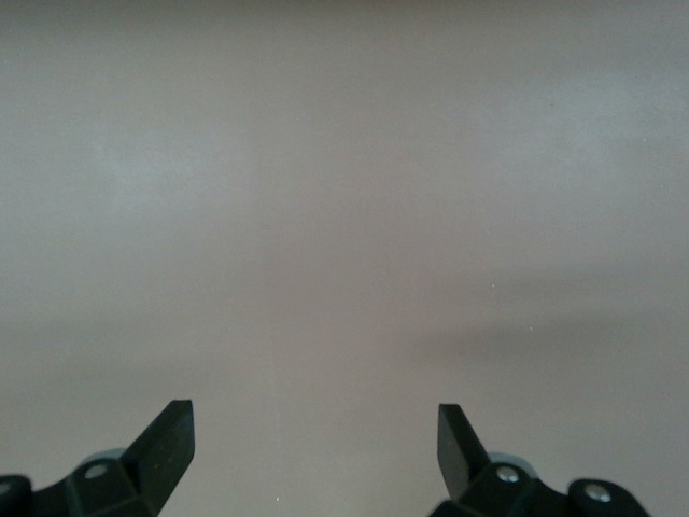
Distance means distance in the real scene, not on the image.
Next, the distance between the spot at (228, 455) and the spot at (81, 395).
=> 22.0 cm
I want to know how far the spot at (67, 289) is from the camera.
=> 55.2 cm
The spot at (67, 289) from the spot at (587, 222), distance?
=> 69.3 cm
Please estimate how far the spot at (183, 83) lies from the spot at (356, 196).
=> 25.9 cm
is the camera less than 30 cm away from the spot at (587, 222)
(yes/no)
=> no
